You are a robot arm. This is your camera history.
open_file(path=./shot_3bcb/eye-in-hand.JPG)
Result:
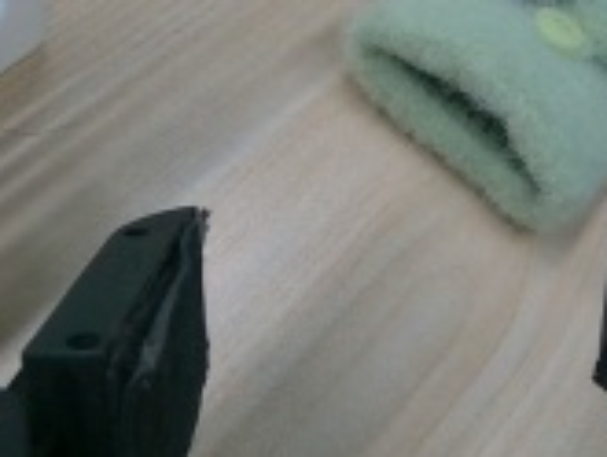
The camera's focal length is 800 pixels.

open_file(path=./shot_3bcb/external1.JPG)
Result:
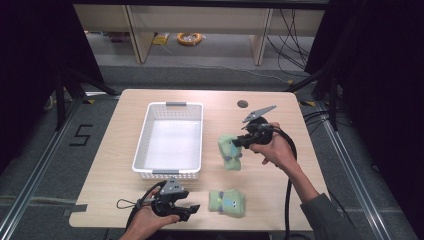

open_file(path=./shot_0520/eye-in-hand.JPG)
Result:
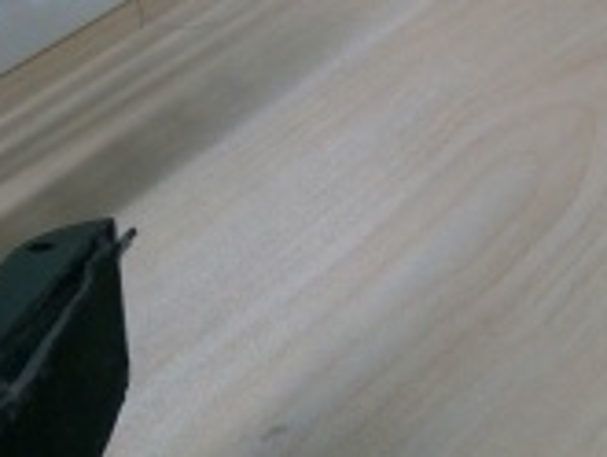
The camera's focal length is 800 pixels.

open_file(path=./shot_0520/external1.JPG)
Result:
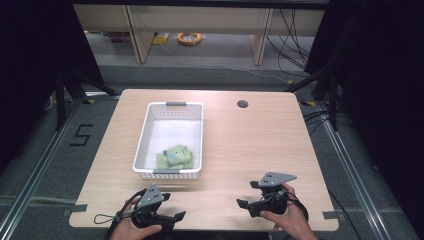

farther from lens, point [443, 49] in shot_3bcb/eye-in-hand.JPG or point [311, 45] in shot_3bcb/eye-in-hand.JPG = point [311, 45] in shot_3bcb/eye-in-hand.JPG
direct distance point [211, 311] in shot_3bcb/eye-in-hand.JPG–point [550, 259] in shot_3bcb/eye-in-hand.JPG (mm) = 68
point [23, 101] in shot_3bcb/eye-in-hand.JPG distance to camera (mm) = 158
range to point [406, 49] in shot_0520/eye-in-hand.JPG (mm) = 194
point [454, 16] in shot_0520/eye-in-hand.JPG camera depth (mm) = 202
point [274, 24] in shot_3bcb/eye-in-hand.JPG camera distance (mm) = 176
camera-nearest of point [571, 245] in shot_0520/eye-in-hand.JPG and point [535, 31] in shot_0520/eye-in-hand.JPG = point [571, 245] in shot_0520/eye-in-hand.JPG
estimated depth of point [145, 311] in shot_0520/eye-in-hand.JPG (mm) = 151
